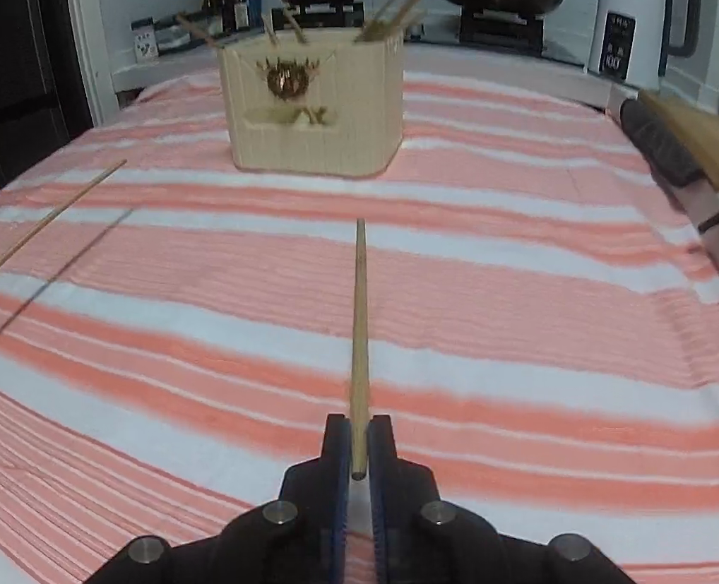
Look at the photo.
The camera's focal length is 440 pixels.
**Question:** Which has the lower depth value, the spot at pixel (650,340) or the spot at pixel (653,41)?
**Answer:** The spot at pixel (650,340).

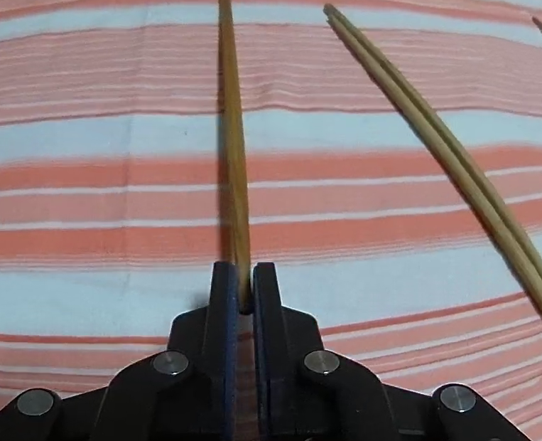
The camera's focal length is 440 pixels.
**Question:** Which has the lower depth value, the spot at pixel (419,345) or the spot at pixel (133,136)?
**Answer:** The spot at pixel (419,345).

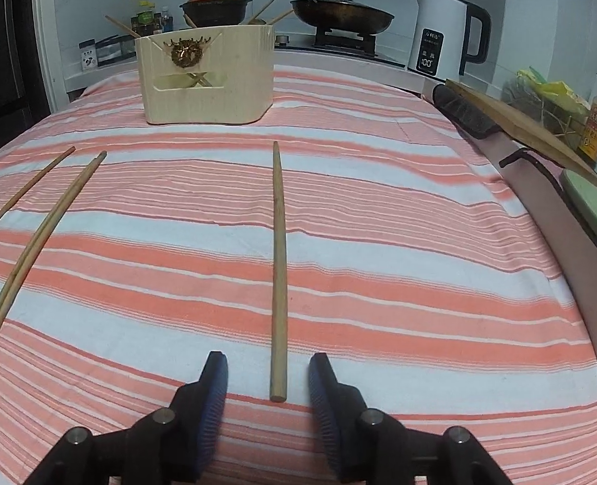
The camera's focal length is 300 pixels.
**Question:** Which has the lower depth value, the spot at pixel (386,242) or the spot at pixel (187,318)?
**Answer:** The spot at pixel (187,318).

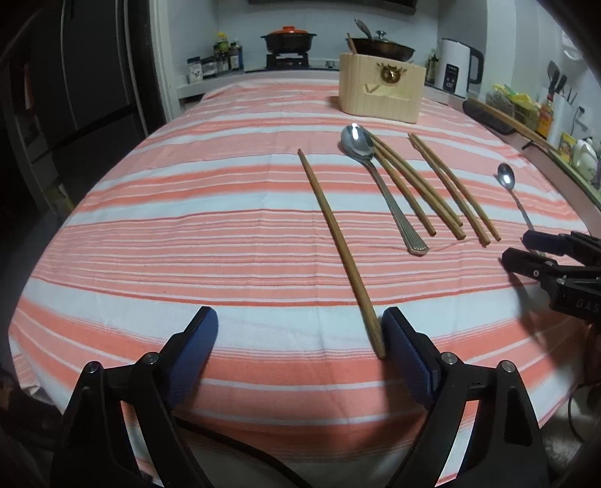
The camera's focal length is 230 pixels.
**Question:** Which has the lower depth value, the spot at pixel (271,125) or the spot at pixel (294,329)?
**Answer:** The spot at pixel (294,329).

